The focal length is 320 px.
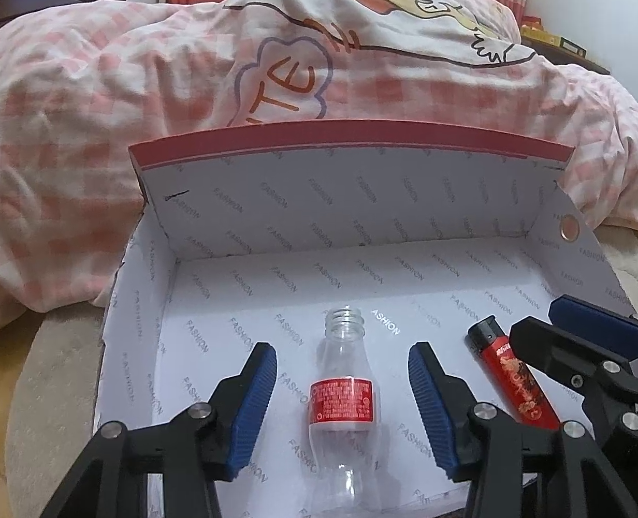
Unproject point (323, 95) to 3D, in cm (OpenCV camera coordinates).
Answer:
(0.2, -11.0, 19.3)

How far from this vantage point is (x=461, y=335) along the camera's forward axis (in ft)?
0.552

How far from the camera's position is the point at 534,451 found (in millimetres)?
55

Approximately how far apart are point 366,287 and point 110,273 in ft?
0.565

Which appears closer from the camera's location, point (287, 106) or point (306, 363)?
point (306, 363)

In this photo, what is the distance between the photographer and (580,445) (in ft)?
0.158

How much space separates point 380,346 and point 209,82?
7.66 inches

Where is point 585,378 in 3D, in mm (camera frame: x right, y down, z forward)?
(93, 42, 76)

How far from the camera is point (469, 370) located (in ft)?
0.504

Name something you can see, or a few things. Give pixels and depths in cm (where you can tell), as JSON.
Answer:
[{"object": "lighter", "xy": [513, 381], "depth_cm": 13.8}, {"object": "pink checked quilt", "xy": [283, 65], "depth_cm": 18.9}, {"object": "white cardboard box", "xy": [438, 210], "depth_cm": 19.9}, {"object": "clear plastic bottle", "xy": [343, 417]}]

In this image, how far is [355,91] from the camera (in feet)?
0.633

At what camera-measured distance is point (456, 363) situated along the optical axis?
0.157 metres

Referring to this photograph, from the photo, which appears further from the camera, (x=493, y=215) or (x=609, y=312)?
(x=493, y=215)

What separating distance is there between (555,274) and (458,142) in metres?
0.131

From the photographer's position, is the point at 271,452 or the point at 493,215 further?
the point at 493,215

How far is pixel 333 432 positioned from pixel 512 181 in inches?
7.31

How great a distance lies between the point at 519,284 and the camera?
0.193 metres

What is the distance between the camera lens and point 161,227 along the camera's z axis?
179 mm
